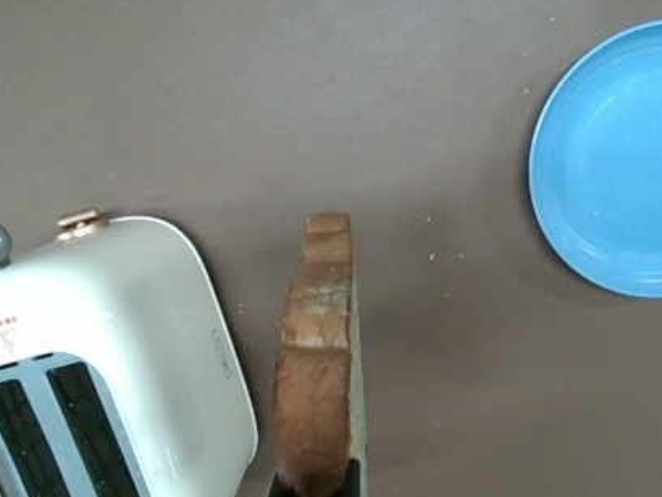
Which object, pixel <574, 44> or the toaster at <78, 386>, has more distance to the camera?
pixel <574, 44>
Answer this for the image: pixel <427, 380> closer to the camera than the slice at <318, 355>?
no
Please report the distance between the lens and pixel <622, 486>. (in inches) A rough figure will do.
20 inches
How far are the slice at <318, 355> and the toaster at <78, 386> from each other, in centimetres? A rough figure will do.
30 centimetres
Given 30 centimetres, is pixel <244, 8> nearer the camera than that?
no
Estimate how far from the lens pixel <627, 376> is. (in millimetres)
497 millimetres
